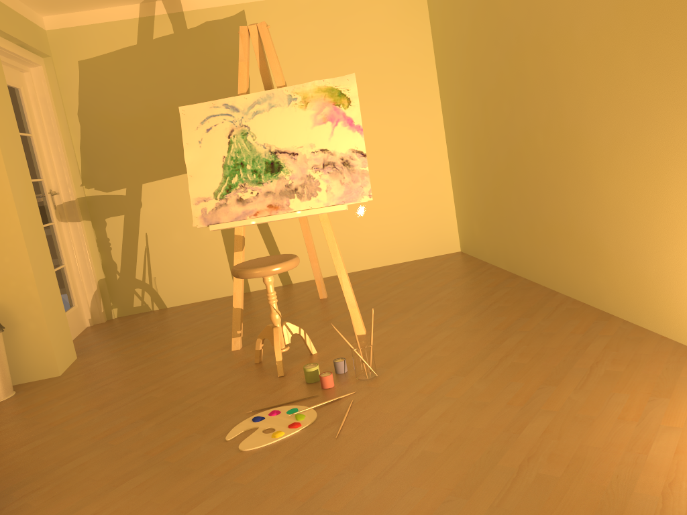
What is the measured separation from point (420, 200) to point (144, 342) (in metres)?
2.54

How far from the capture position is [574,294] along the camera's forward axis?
3.36m

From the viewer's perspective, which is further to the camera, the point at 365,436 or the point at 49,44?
the point at 49,44

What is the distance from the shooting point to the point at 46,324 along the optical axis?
351 centimetres

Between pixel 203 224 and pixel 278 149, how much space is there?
61 cm

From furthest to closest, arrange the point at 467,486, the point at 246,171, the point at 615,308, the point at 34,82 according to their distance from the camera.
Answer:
the point at 34,82, the point at 246,171, the point at 615,308, the point at 467,486

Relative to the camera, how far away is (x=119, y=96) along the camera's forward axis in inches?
184

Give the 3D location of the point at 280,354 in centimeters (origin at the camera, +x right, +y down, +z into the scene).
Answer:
(-31, 48, 293)

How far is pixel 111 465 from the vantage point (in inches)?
90.0

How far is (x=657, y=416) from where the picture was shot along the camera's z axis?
1.97 meters

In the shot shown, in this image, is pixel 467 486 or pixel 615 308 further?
pixel 615 308

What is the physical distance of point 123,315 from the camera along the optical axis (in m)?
4.94

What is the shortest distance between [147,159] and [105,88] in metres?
0.62

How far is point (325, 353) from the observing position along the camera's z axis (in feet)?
10.4

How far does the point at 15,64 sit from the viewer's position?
13.7 feet

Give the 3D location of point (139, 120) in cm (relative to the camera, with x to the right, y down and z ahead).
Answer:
(-162, -109, 473)

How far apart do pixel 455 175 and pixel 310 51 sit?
157cm

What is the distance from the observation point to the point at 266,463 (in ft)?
6.87

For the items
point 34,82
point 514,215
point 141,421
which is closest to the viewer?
point 141,421

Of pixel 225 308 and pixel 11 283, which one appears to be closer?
pixel 11 283

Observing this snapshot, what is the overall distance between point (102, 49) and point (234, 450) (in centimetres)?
364

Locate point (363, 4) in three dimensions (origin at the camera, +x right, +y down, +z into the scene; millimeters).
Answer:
(161, -2058, 4836)

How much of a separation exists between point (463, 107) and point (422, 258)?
136cm
